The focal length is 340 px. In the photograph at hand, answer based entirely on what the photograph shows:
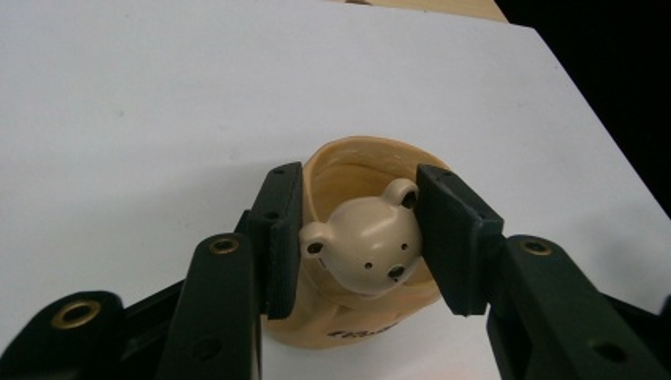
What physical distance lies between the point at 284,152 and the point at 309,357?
11.7cm

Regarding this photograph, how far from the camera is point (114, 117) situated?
0.185 m

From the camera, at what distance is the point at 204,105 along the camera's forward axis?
0.209 metres

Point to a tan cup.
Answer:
(348, 154)

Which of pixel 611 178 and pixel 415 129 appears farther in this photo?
pixel 611 178

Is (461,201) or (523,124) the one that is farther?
(523,124)

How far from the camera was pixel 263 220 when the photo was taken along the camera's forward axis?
0.079 metres

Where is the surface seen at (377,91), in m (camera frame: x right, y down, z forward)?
(0.033, -0.079, 0.272)

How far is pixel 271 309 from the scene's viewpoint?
81 millimetres

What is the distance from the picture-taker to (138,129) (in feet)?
0.614

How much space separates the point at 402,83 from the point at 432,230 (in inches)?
8.55

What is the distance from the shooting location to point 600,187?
1.107 ft

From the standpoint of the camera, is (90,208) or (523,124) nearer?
(90,208)

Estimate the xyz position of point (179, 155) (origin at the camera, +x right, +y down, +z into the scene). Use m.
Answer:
(-0.086, -0.019, 0.189)

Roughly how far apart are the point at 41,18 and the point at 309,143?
6.56 inches

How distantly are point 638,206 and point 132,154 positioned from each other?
45.1 cm

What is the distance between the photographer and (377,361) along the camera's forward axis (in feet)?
0.592

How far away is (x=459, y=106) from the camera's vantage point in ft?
1.000
